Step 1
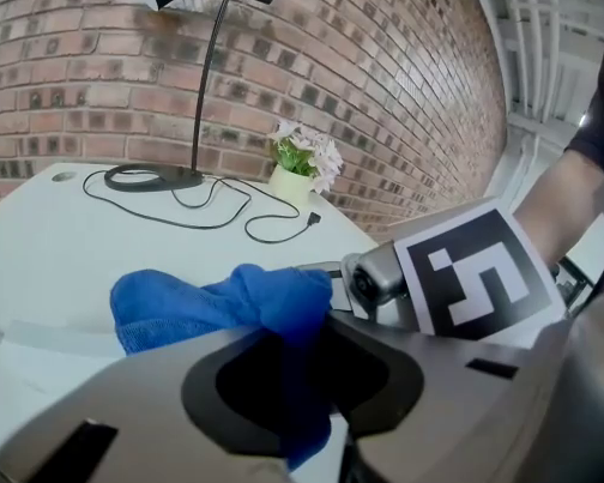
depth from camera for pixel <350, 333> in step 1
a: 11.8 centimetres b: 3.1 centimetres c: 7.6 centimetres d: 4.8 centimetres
c
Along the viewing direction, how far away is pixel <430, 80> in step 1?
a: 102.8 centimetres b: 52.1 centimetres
b
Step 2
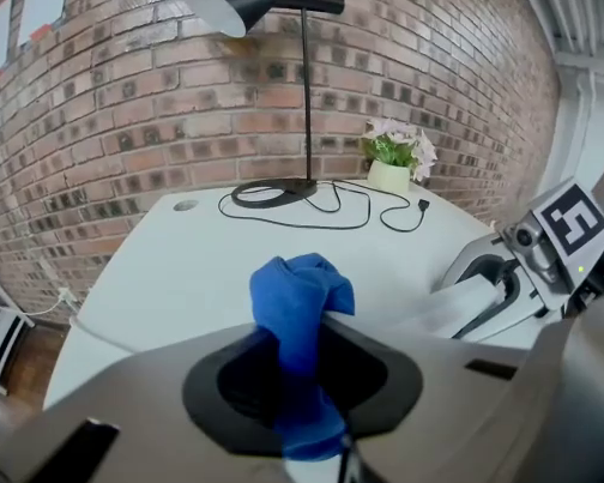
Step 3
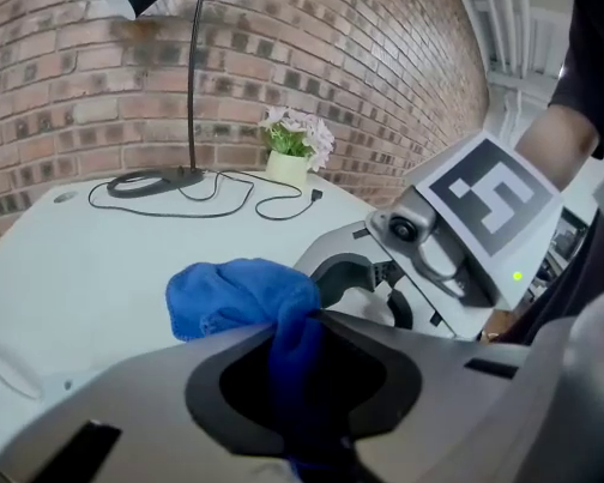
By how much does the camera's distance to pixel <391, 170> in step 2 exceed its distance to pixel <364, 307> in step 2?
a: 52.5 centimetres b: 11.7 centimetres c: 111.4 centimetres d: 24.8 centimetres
d
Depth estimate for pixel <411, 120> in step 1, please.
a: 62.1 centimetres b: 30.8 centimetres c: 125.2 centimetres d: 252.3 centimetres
a
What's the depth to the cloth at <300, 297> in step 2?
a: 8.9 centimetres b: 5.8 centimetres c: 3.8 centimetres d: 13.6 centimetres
a
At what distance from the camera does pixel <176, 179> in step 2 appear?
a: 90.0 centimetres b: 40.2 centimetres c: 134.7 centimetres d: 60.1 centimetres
b
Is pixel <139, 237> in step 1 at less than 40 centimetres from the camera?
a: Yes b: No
a
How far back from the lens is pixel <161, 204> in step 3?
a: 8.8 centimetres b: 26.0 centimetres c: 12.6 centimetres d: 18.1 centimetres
b
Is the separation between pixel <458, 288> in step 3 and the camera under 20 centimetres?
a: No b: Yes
b
